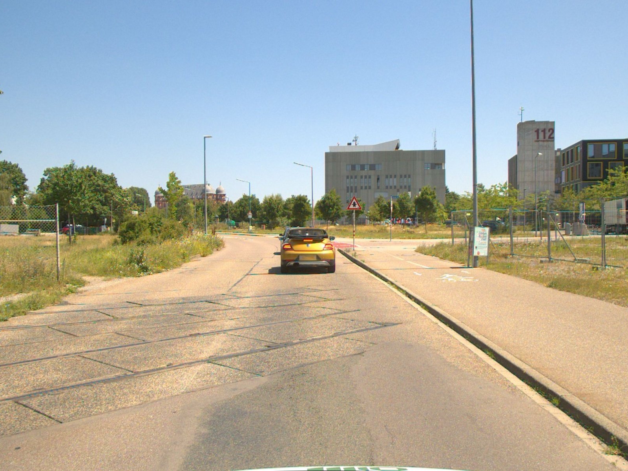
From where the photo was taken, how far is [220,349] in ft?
26.6

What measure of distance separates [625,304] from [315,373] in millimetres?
6792

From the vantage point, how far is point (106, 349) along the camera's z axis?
8212 mm

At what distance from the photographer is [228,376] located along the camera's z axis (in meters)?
6.47

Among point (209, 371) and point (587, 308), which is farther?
point (587, 308)

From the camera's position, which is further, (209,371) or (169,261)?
(169,261)

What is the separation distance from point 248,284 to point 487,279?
623 centimetres

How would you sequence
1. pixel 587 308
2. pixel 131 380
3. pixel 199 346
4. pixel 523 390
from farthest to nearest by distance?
pixel 587 308, pixel 199 346, pixel 131 380, pixel 523 390

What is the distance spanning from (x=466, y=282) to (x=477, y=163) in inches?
234

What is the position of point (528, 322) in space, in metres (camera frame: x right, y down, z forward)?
(3.14, 1.21, 9.23)

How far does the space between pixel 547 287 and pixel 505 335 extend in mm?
6326

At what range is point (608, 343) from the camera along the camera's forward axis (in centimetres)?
763

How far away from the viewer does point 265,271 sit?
21.6m

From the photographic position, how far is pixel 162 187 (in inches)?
1973

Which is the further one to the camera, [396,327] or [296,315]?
[296,315]

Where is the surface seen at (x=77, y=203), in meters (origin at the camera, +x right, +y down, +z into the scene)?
(-15.97, -2.09, 43.13)

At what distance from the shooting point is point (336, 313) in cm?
1144

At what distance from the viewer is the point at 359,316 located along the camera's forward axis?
35.7 feet

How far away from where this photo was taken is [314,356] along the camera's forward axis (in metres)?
7.56

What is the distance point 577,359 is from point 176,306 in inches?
307

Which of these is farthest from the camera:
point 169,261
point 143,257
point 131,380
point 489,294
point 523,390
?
point 169,261

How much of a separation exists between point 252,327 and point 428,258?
17472 mm

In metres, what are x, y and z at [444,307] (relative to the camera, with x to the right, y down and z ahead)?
(2.33, 1.22, 11.26)
